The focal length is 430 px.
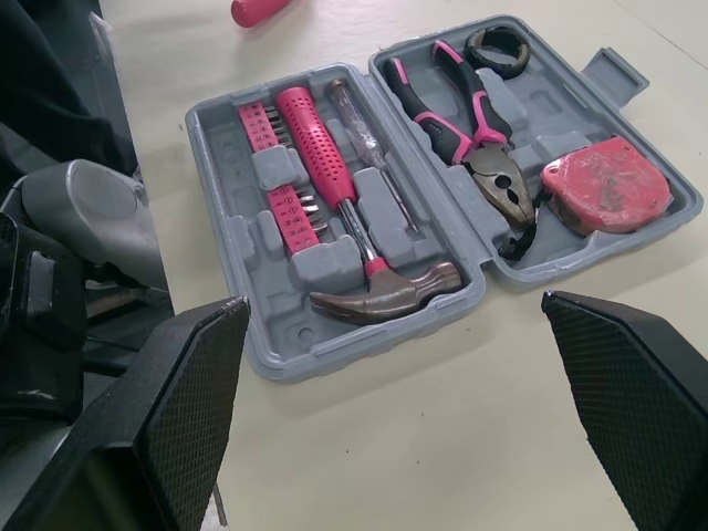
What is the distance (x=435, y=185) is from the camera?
0.25 metres

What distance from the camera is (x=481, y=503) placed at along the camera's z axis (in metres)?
0.18

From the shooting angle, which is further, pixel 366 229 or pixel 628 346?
pixel 366 229

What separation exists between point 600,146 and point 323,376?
8.03 inches

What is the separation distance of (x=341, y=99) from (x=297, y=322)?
0.16 m

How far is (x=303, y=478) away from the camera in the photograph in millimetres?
191

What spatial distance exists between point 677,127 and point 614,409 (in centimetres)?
29.7

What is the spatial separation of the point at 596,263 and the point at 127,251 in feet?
1.20

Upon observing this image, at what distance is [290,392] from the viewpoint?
0.21 metres

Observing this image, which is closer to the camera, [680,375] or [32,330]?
[680,375]

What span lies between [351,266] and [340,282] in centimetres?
1.0

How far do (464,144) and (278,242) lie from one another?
0.12 m

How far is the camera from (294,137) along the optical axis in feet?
0.90

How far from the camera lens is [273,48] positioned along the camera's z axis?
1.156ft

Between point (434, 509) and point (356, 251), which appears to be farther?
point (356, 251)

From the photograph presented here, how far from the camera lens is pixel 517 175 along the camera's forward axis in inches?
9.69

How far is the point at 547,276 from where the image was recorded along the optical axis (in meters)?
0.21

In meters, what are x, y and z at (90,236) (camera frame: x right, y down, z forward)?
(-0.219, -0.028, 0.356)

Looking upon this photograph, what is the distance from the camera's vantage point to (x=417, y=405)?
0.20 metres

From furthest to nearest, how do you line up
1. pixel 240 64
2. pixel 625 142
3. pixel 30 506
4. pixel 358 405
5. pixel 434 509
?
1. pixel 240 64
2. pixel 625 142
3. pixel 358 405
4. pixel 434 509
5. pixel 30 506

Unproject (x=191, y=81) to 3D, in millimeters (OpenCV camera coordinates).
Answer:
(-127, -146, 334)

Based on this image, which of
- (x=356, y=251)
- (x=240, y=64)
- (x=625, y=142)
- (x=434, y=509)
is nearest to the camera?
(x=434, y=509)

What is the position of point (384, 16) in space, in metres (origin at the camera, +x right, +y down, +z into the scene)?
(0.024, -0.219, 0.371)
